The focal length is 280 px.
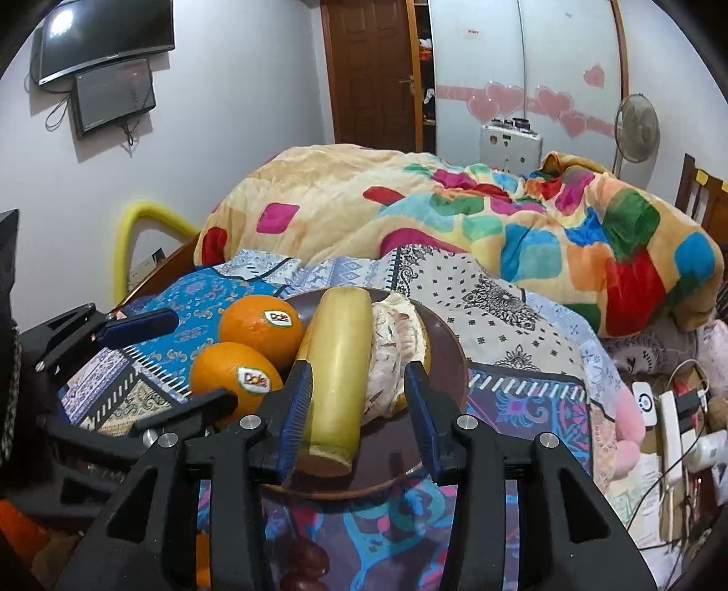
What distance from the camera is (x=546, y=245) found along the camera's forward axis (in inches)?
16.18

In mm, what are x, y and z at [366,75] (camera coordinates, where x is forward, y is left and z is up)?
(1927, -97, 2032)

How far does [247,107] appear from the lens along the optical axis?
1423mm

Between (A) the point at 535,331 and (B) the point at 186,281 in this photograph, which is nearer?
(A) the point at 535,331

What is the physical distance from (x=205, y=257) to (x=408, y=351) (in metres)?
0.647

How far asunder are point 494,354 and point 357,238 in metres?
0.304

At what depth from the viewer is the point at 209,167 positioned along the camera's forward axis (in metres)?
1.304

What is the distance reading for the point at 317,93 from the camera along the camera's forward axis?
2.130 m

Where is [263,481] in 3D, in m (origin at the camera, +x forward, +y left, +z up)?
(0.063, 0.025, -0.049)

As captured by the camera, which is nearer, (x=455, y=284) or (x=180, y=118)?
(x=455, y=284)

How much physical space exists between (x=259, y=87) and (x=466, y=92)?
4.605ft

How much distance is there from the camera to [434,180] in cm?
74.3

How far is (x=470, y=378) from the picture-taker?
201mm

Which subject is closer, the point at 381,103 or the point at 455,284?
the point at 455,284

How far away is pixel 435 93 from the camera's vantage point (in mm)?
1453

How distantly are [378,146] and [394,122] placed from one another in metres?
0.290

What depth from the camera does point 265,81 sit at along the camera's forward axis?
58.28 inches

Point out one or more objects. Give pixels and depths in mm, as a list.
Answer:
- dark round plate (448, 358): 196 mm
- smooth yellow banana (336, 358): 148 mm
